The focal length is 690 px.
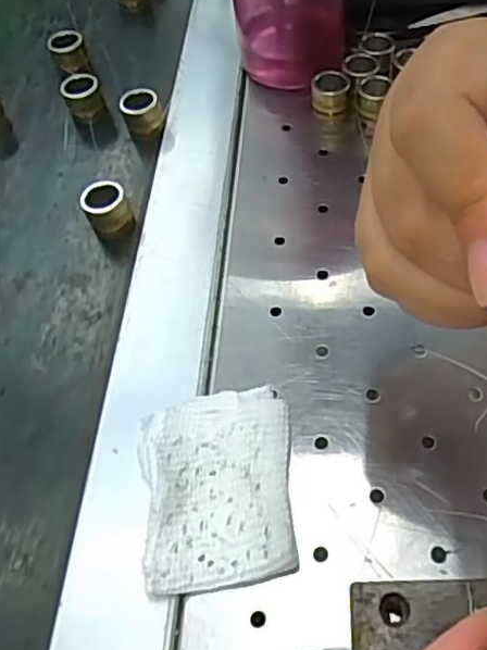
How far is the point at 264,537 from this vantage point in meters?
0.232

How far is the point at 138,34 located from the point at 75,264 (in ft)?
0.666

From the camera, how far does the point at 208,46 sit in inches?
16.10

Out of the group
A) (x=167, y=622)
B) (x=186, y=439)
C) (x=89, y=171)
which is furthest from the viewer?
(x=89, y=171)

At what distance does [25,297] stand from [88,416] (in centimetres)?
7.1

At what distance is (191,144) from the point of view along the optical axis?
0.355m

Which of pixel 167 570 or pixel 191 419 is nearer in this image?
pixel 167 570

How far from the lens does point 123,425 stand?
26.8 cm

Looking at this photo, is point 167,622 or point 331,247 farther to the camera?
point 331,247

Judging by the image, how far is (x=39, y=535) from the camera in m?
0.256

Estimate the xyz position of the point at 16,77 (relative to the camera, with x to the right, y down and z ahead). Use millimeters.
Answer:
(-134, -149, 417)

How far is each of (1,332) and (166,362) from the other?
0.078 m

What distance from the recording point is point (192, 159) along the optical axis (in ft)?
1.138

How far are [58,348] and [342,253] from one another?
12.8 cm

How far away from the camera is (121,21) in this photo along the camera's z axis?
0.451m

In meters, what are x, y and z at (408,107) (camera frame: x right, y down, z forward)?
(0.038, -0.050, 0.150)

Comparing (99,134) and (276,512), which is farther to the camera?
(99,134)

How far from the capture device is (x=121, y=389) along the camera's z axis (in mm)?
279

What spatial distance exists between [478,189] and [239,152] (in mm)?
215

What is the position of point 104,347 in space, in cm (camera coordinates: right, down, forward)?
(-5.6, 0.8, 29.5)

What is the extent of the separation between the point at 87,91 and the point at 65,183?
0.181ft

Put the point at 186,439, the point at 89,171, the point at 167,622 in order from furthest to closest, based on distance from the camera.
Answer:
1. the point at 89,171
2. the point at 186,439
3. the point at 167,622

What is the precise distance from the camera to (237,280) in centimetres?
30.2
